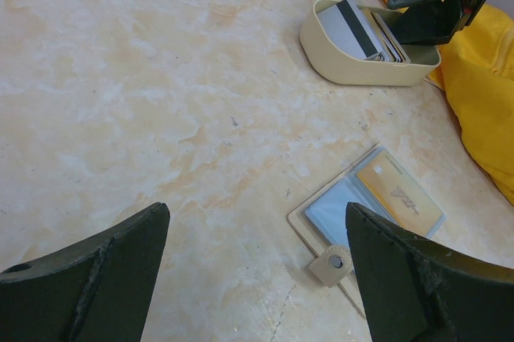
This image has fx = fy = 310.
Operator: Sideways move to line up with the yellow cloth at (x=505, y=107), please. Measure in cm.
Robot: Right 29.3 centimeters
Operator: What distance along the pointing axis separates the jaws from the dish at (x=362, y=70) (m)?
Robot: Roughly 0.231 meters
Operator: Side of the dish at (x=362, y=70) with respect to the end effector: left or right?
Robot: Right
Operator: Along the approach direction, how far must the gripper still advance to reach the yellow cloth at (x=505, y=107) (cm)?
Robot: Roughly 20.7 centimeters
